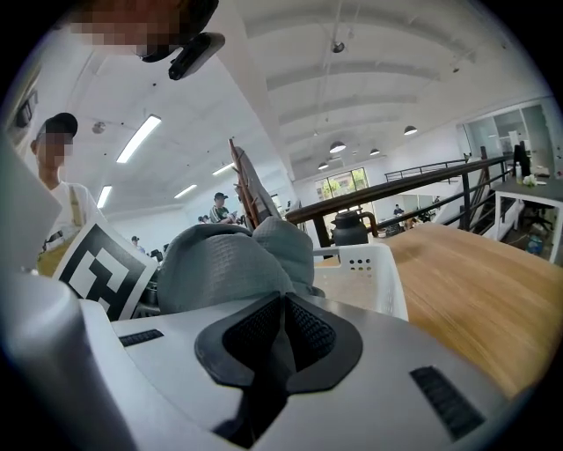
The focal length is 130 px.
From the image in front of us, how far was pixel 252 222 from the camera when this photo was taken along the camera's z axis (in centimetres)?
104.9

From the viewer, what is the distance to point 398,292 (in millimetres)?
101

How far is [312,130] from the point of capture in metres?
4.151

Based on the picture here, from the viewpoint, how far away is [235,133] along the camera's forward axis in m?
3.333

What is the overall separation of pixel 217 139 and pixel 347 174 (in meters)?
5.738

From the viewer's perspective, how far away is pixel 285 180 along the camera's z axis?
552.1cm

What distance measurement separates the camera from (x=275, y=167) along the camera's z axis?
5221 millimetres

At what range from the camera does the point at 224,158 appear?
172.08 inches

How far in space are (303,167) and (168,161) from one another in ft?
17.653

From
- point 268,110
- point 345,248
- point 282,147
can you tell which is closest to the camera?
point 345,248

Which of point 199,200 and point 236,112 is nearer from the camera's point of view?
point 236,112

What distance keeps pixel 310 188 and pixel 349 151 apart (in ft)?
8.253

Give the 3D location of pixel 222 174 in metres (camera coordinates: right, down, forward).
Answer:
(-2.319, -1.983, 4.669)

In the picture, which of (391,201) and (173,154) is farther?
(391,201)

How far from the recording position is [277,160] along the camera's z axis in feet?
17.215

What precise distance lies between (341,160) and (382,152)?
217.4 cm

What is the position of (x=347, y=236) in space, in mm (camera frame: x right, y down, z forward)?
(236, 36, 452)

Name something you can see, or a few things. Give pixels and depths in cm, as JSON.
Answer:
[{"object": "basket", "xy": [370, 273], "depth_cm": 20.5}, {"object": "dark kettle", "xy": [349, 228], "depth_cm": 45.6}, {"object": "garment", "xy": [223, 263], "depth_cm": 10.9}]
